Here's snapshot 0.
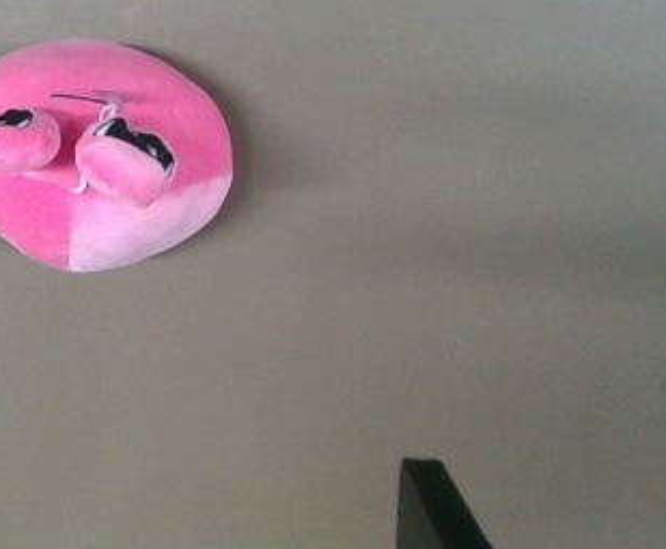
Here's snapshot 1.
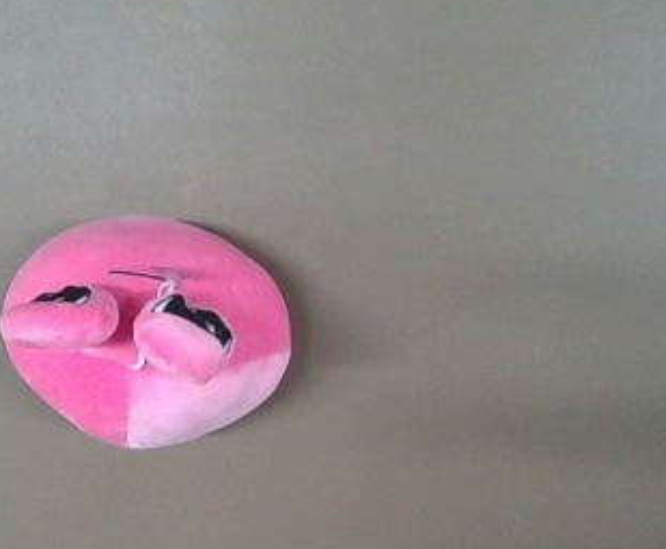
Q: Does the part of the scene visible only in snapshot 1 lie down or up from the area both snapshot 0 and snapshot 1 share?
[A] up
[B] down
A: A
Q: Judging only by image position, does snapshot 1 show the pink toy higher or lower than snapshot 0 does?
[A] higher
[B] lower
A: B
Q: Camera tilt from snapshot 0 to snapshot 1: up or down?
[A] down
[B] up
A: B
